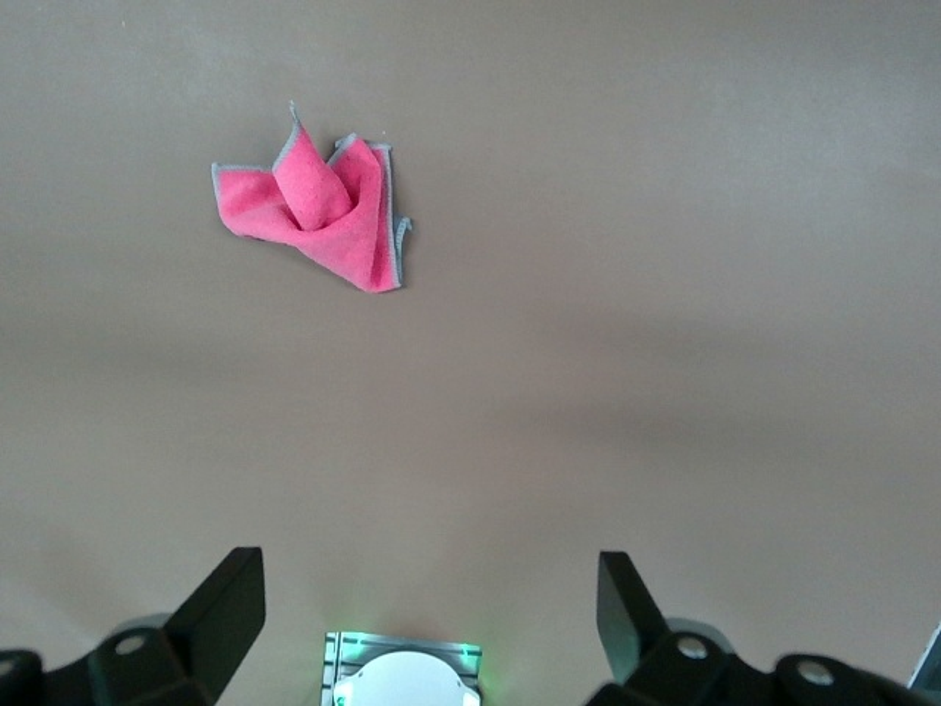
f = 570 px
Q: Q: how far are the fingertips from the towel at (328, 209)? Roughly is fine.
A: It's 40 cm.
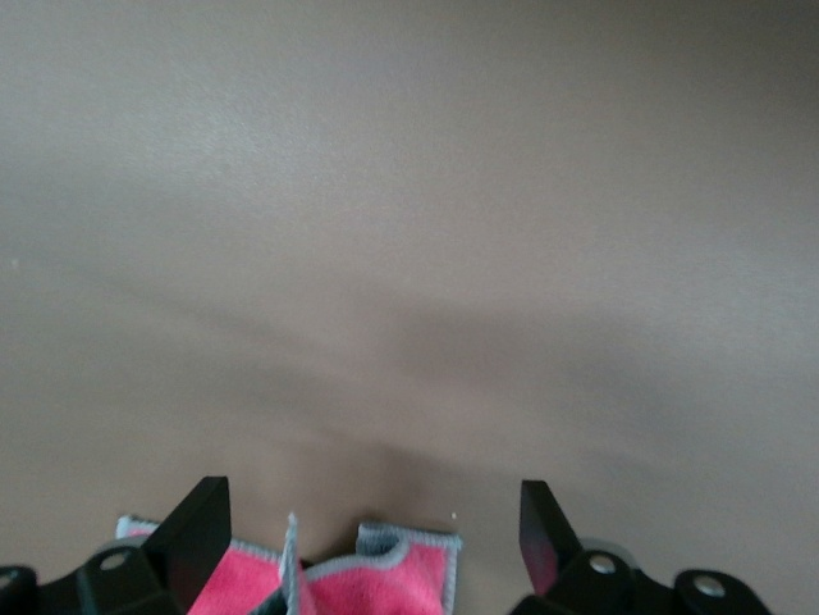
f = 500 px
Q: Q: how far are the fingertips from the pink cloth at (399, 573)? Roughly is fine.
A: It's 8 cm.
